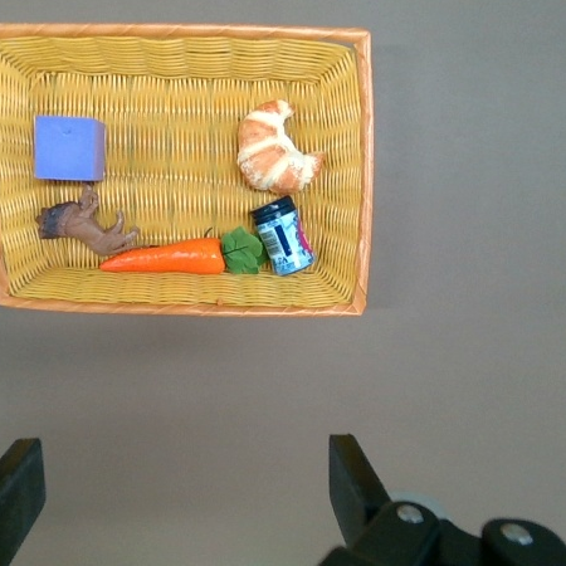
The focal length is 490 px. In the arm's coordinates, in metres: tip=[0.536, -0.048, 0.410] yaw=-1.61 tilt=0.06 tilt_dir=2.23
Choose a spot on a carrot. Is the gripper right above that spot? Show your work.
Carrot: pixel (199, 257)
Going straight down, the gripper lands at: (221, 269)
Offset right in the image ≈ -0.024 m
Offset up in the image ≈ 0.014 m
Image right, in the arm's axes = (cos(yaw), sin(yaw)) = (cos(-1.61), sin(-1.61)) = (-0.039, -0.999)
Image up, in the arm's axes = (-sin(yaw), cos(yaw)) = (0.999, -0.039)
Move = offset right × image right + offset up × image up = -0.024 × (-0.039, -0.999) + 0.014 × (0.999, -0.039) = (0.015, 0.023) m
New position = tip + move = (0.536, -0.048) + (0.015, 0.023) = (0.551, -0.025) m
Length of the move = √(0.015² + 0.023²) = 0.027 m
Lined up (within 0.02 m)? 0.027 ≥ 0.02, so no
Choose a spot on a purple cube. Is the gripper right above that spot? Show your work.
Purple cube: pixel (71, 144)
Going straight down, the gripper lands at: (221, 269)
Offset right in the image ≈ -0.147 m
Offset up in the image ≈ 0.133 m
Image right, in the arm's axes = (cos(yaw), sin(yaw)) = (cos(-1.61), sin(-1.61)) = (-0.039, -0.999)
Image up, in the arm's axes = (-sin(yaw), cos(yaw)) = (0.999, -0.039)
Move = offset right × image right + offset up × image up = -0.147 × (-0.039, -0.999) + 0.133 × (0.999, -0.039) = (0.139, 0.142) m
New position = tip + move = (0.536, -0.048) + (0.139, 0.142) = (0.675, 0.094) m
Length of the move = √(0.139² + 0.142²) = 0.199 m
Lined up (within 0.02 m)? 0.199 ≥ 0.02, so no
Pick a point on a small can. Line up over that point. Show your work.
Small can: pixel (277, 220)
Going straight down, the gripper lands at: (221, 269)
Offset right in the image ≈ 0.059 m
Offset up in the image ≈ 0.053 m
Image right, in the arm's axes = (cos(yaw), sin(yaw)) = (cos(-1.61), sin(-1.61)) = (-0.039, -0.999)
Image up, in the arm's axes = (-sin(yaw), cos(yaw)) = (0.999, -0.039)
Move = offset right × image right + offset up × image up = 0.059 × (-0.039, -0.999) + 0.053 × (0.999, -0.039) = (0.051, -0.061) m
New position = tip + move = (0.536, -0.048) + (0.051, -0.061) = (0.587, -0.109) m
Length of the move = √(0.051² + (-0.061)²) = 0.080 m
Lined up before the move (within 0.02 m)? 0.080 ≥ 0.02, so no
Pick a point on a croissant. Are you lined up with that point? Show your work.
Croissant: pixel (274, 166)
Going straight down, the gripper lands at: (221, 269)
Offset right in the image ≈ 0.057 m
Offset up in the image ≈ 0.109 m
Image right, in the arm's axes = (cos(yaw), sin(yaw)) = (cos(-1.61), sin(-1.61)) = (-0.039, -0.999)
Image up, in the arm's axes = (-sin(yaw), cos(yaw)) = (0.999, -0.039)
Move = offset right × image right + offset up × image up = 0.057 × (-0.039, -0.999) + 0.109 × (0.999, -0.039) = (0.107, -0.061) m
New position = tip + move = (0.536, -0.048) + (0.107, -0.061) = (0.643, -0.109) m
Length of the move = √(0.107² + (-0.061)²) = 0.123 m
Lined up (within 0.02 m)? 0.123 ≥ 0.02, so no
